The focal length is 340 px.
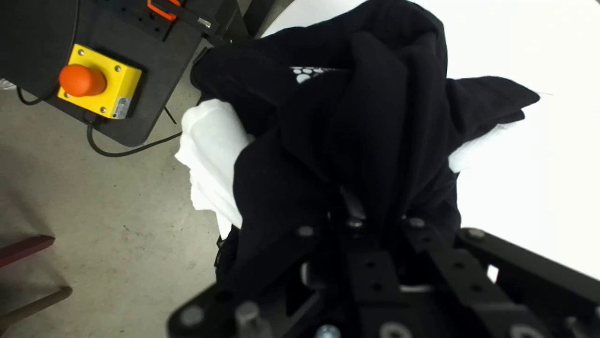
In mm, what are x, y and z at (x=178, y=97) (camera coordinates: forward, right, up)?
(1350, -475, 280)

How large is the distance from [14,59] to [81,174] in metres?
1.06

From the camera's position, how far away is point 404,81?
0.521 ft

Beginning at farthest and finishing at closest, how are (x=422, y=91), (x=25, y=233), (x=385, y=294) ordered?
(x=25, y=233)
(x=422, y=91)
(x=385, y=294)

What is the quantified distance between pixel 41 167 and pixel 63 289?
21.23 inches

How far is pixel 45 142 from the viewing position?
138.6cm

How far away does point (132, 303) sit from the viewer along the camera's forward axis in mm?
1533

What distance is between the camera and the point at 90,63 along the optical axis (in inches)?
17.31

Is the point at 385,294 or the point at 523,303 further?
the point at 523,303

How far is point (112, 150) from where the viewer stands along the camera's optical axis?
1.41 meters

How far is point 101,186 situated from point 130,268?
37.9cm

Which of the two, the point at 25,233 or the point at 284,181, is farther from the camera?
the point at 25,233

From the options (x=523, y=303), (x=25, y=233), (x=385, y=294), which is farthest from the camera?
(x=25, y=233)

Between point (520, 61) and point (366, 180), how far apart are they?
615 mm

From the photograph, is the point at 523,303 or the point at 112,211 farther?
the point at 112,211

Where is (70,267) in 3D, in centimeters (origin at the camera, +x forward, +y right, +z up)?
(149.0, -99.2, -42.5)

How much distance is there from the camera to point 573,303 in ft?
0.31

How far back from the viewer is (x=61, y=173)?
1.41m

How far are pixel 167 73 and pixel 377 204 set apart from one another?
0.45m

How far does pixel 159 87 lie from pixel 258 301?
48.7 cm

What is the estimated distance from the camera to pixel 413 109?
0.512 ft

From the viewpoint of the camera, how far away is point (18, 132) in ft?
4.50

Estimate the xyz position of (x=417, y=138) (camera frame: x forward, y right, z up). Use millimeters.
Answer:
(151, 51, 13)
